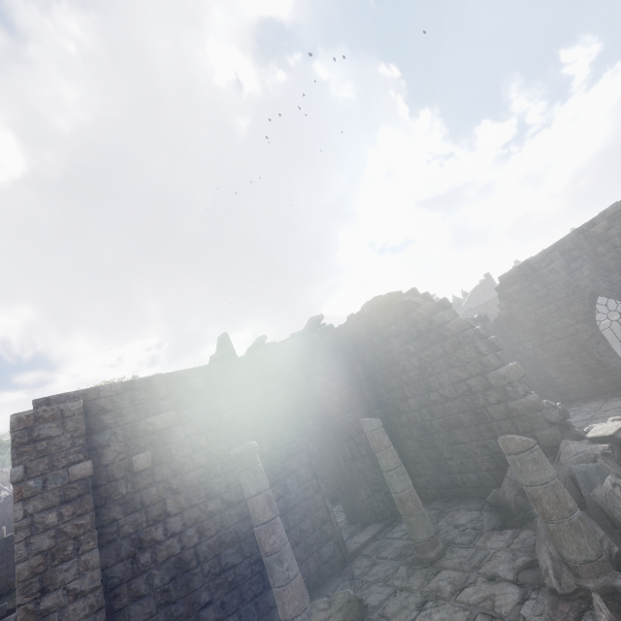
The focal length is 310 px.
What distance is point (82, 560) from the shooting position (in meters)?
6.44

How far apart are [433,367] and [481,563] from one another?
15.8 ft

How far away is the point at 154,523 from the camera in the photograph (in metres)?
7.48

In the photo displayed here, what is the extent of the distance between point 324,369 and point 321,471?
23.5ft

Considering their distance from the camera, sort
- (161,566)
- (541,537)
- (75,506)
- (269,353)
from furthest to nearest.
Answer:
1. (269,353)
2. (161,566)
3. (75,506)
4. (541,537)

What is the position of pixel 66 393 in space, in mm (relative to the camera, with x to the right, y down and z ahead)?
(-6171, 2098, 7852)

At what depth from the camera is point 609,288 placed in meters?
13.3

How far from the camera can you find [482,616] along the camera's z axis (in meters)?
5.04

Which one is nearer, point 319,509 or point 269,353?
point 319,509

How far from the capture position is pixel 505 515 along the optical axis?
766 centimetres

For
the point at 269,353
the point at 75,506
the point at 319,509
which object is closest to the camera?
the point at 75,506

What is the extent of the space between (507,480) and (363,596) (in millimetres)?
4457

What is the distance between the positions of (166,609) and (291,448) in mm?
4569

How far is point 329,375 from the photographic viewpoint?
1192cm

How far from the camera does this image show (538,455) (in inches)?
203

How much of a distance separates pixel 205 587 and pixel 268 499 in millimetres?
3495

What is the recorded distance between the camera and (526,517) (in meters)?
7.06

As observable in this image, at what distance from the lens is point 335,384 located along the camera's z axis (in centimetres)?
1182

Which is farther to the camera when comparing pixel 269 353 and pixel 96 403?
pixel 269 353

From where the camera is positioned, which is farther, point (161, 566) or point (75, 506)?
point (161, 566)

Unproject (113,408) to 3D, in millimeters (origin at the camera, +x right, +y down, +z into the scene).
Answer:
(-5217, 2576, 8203)

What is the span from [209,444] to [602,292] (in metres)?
16.9

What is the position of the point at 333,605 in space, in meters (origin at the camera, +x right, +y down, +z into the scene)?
(0.43, 5.62, 5.90)
